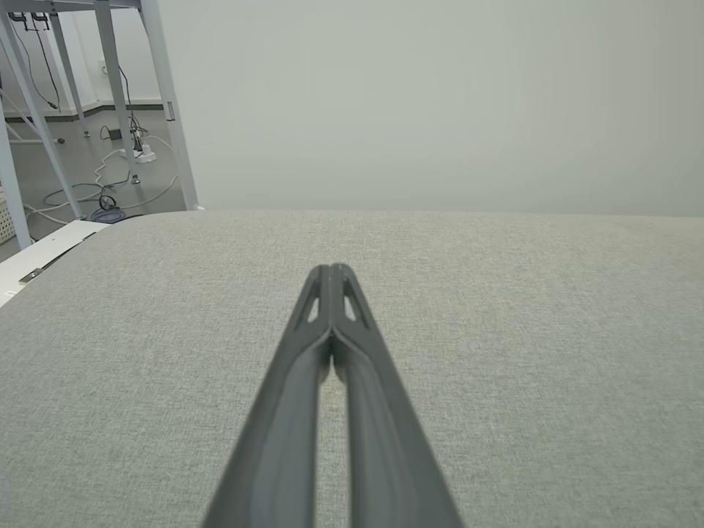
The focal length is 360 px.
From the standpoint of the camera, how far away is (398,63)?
1.962ft

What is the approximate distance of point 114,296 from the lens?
31.9 centimetres

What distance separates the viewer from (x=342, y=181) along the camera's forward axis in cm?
71.8

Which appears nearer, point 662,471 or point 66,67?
point 662,471

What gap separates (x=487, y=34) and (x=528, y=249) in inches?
15.61

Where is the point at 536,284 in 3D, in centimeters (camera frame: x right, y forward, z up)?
(16.8, 34.3, -1.9)

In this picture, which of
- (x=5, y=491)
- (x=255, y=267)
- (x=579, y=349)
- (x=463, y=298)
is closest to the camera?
(x=5, y=491)

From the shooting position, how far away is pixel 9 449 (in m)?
0.20

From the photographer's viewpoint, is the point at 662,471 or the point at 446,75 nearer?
the point at 662,471

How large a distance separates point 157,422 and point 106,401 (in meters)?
0.04

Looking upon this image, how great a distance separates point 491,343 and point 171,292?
10.94 inches

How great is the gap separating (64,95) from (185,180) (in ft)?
7.65

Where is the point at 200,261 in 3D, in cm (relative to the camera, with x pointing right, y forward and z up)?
(-16.0, 36.5, 0.3)

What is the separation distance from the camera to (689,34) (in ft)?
1.89

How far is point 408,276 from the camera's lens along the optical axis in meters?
0.35

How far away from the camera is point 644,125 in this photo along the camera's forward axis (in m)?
0.66

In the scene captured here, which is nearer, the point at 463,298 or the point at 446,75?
the point at 463,298

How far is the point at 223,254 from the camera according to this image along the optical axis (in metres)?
0.38

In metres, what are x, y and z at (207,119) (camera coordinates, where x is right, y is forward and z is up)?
(-0.275, 0.649, 0.278)

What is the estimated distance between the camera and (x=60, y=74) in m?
2.07

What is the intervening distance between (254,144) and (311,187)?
0.463 ft

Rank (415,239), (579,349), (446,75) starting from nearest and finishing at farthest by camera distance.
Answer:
(579,349), (415,239), (446,75)

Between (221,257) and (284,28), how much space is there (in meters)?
0.43
